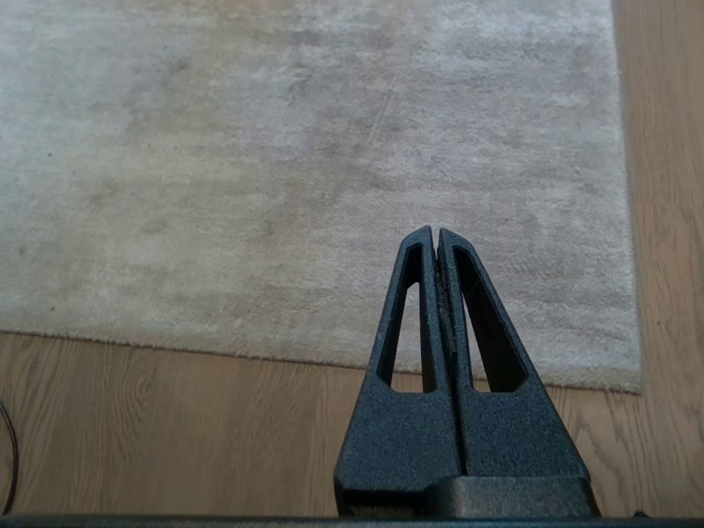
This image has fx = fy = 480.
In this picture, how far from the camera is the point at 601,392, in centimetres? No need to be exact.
About 68 centimetres from the camera.
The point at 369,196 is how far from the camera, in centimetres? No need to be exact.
83 centimetres, roughly.
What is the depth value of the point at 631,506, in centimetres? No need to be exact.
It's 60 centimetres away.
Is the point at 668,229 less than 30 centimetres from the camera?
no
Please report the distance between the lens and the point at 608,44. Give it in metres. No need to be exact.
About 0.92 metres from the camera.
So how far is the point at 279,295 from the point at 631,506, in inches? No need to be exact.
They're about 23 inches apart.
